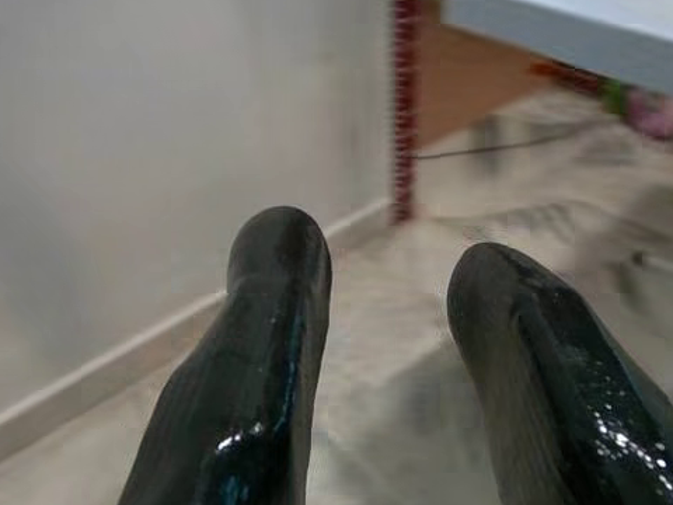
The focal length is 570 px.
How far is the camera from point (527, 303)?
7.3cm

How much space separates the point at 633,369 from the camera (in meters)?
0.064

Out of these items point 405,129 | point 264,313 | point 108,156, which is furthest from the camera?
point 405,129

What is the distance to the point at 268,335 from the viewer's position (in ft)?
0.217

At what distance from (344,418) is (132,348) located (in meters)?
0.390

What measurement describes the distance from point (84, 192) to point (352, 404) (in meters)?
0.549

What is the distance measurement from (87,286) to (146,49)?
38.0 cm

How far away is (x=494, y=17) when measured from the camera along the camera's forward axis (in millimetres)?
473

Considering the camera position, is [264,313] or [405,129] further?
[405,129]

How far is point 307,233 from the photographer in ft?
0.309

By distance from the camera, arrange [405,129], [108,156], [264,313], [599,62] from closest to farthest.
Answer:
1. [264,313]
2. [599,62]
3. [108,156]
4. [405,129]

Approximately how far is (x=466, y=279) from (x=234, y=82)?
875mm

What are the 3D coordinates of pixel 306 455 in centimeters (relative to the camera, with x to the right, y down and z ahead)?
(-0.4, 2.5, 7.2)

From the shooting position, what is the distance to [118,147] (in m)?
0.848

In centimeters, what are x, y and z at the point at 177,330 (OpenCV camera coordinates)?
(-29.2, 14.3, 106.3)

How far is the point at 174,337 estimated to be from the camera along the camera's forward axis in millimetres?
1066

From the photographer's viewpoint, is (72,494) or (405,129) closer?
(72,494)

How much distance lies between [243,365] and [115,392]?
1070mm

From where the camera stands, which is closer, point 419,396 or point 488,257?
point 488,257

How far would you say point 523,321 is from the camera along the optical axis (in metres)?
0.071

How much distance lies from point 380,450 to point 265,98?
610 millimetres

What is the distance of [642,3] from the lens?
436mm

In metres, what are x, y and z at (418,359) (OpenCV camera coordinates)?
(0.151, 0.197, 1.049)
